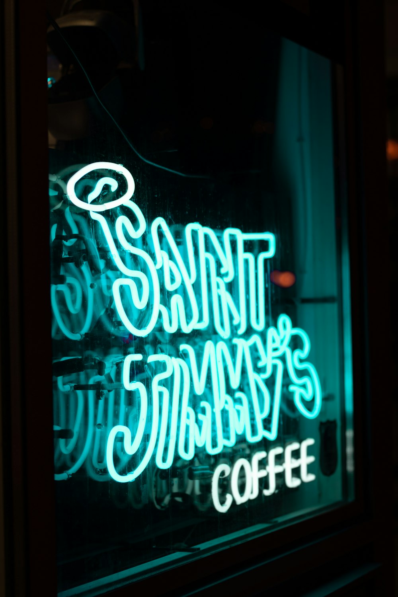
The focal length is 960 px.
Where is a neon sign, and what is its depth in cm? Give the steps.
Position in the image: (201, 324)
Endpoints: (77, 171), (271, 494)
Span in pixels = √((271 − 77)² + (494 − 171)²) = 377 px
Physical span ≈ 68.3 cm
Distance from the camera = focal length × physical span ÷ span in pixels = 960 × 68.3 ÷ 377 = 173.9 cm
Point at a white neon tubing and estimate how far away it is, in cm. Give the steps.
Position in the image: (101, 181)
Endpoints: (66, 192), (133, 181)
Span in pixels = √((133 − 66)² + (192 − 181)²) = 68 px
Physical span ≈ 11.6 cm
Distance from the camera = focal length × physical span ÷ span in pixels = 960 × 11.6 ÷ 68 = 163.8 cm
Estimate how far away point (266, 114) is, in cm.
203.8
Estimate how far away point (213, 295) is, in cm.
182.4
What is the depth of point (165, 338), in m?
1.726
